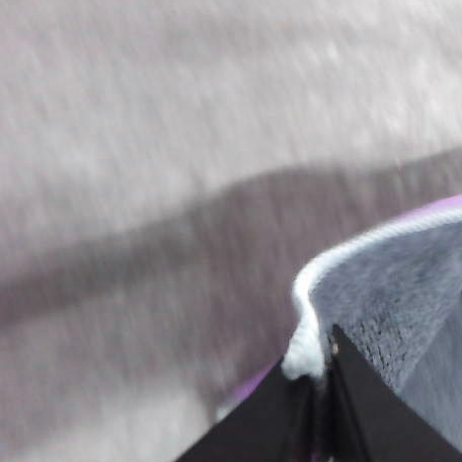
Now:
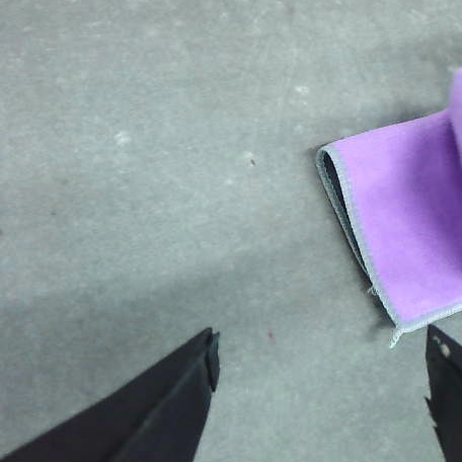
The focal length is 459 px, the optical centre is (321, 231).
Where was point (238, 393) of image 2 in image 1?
out of view
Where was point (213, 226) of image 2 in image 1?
out of view
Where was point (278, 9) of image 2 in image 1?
[170, 180]
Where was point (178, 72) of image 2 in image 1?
out of view
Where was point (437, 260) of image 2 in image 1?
out of view
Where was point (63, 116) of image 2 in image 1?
out of view
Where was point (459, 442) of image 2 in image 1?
on the gripper
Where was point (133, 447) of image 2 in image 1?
on the gripper
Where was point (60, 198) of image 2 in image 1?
out of view
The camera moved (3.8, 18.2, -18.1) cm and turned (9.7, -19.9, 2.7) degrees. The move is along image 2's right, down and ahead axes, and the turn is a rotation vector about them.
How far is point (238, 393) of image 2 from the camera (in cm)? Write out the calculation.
Match in image 1: out of view, so can't triangulate
Depth ~ 25.8 cm
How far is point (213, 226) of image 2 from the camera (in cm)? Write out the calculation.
Match in image 1: out of view, so can't triangulate
Depth ~ 28.6 cm
